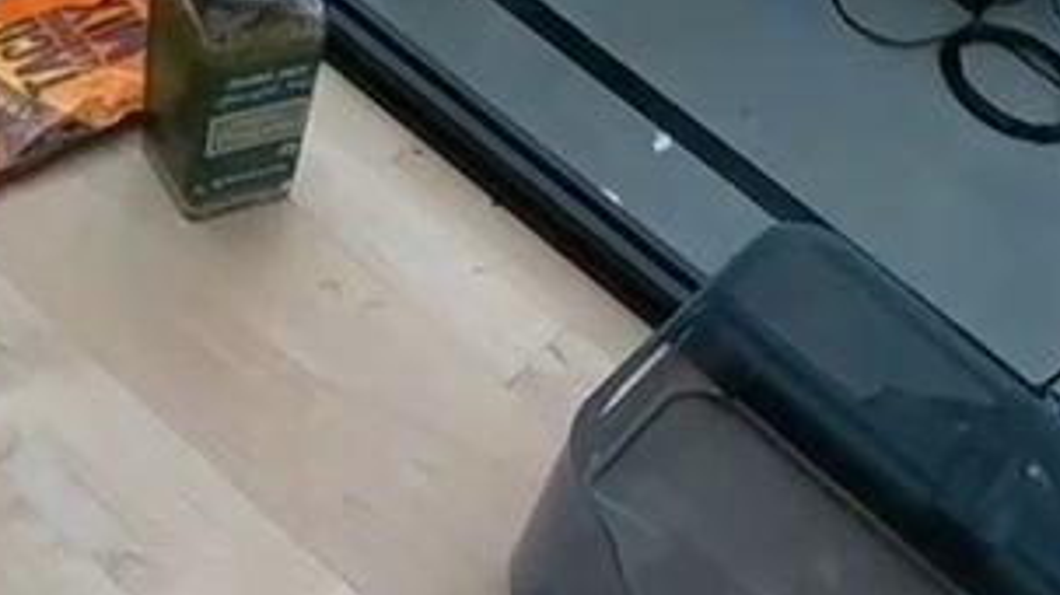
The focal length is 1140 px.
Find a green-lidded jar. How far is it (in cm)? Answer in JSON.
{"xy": [232, 61], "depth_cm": 33.3}
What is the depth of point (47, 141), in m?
0.384
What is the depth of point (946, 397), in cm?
33.5
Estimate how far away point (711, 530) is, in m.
0.362
